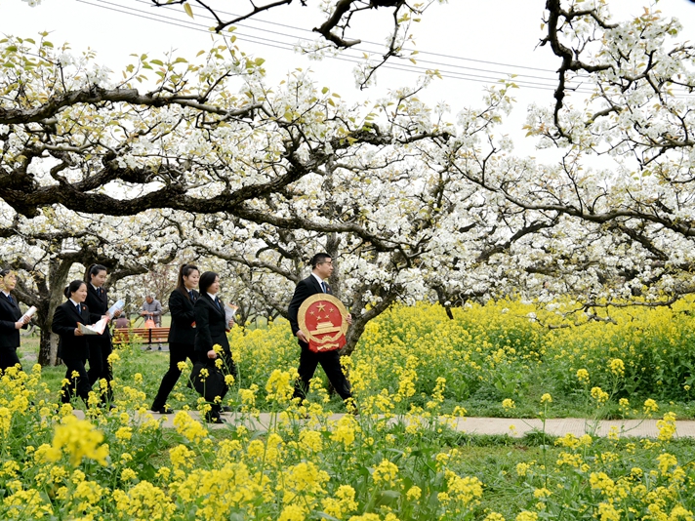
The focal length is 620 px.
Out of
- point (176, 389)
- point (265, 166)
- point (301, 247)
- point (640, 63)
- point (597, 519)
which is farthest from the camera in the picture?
point (301, 247)

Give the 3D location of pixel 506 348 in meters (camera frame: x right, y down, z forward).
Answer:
(2.86, 1.59, 11.27)

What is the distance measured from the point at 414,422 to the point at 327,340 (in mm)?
2324

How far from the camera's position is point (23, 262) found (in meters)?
13.6

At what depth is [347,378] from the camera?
305 inches

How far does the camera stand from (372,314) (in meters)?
8.11

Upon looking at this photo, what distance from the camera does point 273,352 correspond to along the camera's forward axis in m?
10.8

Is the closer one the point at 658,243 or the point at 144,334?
the point at 658,243

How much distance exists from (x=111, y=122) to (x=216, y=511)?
4.72 m

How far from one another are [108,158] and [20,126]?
3.35 ft

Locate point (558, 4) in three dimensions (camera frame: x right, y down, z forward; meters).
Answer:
(1.41, -1.70, 4.16)

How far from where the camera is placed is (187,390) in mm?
9074

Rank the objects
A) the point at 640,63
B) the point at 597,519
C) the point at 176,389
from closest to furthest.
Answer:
the point at 597,519 → the point at 640,63 → the point at 176,389

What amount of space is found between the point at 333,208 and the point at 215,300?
3.06 m

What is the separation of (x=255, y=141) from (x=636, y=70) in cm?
574

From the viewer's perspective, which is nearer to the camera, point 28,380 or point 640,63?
point 640,63

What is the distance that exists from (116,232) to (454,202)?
764cm

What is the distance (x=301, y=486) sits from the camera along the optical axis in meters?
2.65

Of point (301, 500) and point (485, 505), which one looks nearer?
point (301, 500)

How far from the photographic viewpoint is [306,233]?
11.6m

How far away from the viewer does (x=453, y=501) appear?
3690 millimetres

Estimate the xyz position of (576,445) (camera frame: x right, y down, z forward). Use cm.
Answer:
(147, 119, 404)

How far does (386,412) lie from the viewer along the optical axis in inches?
177
